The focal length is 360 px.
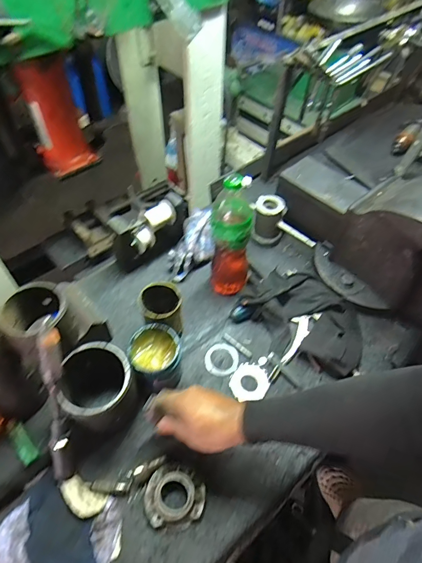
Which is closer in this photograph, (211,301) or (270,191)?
(211,301)

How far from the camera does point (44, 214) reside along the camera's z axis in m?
2.310

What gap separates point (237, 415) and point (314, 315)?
0.338m

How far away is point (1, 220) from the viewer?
225.5 cm

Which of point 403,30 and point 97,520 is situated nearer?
point 97,520

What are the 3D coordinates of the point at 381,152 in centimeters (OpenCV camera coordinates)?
(52.3, -39.7, 112.0)

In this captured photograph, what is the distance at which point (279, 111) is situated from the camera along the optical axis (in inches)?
34.41

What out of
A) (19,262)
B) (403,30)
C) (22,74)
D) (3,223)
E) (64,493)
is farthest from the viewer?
(3,223)

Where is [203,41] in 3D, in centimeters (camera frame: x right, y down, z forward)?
(-1.6, -52.7, 80.1)

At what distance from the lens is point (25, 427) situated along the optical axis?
2.020 feet

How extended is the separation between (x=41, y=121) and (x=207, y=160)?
44.8 centimetres

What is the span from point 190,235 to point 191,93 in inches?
14.45

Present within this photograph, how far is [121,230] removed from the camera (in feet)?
2.313

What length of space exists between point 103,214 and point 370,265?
72.3 centimetres

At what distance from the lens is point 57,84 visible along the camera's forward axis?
0.762m

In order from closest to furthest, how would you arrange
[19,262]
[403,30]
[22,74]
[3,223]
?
1. [22,74]
2. [403,30]
3. [19,262]
4. [3,223]

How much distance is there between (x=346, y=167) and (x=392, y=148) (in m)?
0.171

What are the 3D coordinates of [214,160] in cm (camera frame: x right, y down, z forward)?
(1.0, -35.4, 107.0)

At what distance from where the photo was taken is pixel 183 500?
1.842 ft

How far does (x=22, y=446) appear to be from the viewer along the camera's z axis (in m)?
0.594

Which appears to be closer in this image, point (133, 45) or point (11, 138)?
point (11, 138)

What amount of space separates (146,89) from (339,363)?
0.939m

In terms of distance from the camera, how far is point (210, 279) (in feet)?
2.623
